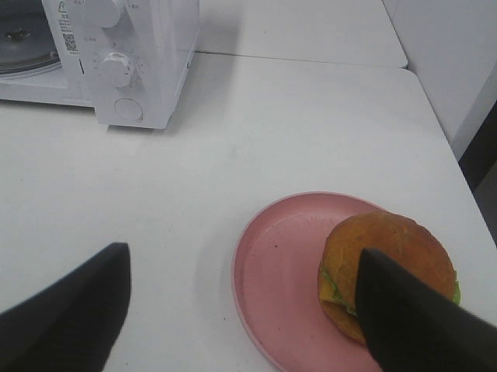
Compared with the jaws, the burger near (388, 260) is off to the right.
